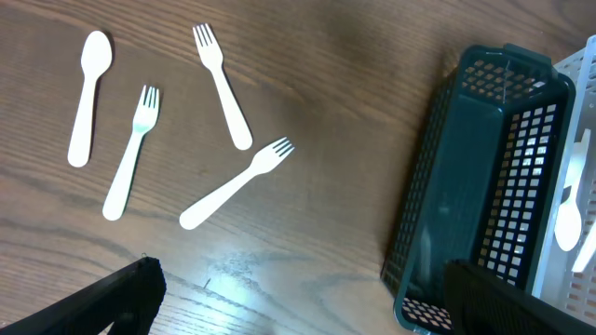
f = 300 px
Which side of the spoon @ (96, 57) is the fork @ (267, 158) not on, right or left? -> left
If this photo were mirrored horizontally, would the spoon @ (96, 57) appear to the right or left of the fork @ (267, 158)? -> right
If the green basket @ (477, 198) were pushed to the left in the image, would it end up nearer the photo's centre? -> yes
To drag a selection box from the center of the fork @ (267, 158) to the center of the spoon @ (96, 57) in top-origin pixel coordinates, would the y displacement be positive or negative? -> negative
